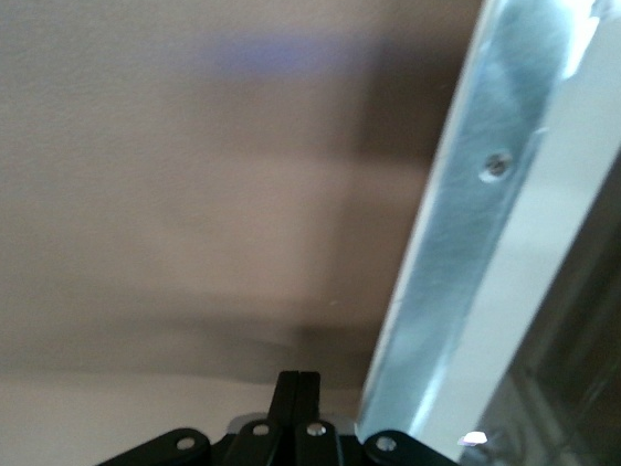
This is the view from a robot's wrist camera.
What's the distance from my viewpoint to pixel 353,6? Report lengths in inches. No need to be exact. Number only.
4

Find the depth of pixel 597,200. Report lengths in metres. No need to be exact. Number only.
0.13

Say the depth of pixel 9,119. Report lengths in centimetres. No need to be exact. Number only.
12

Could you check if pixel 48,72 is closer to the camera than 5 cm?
No

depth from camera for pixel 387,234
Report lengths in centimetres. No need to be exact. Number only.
14

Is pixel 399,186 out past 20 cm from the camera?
No

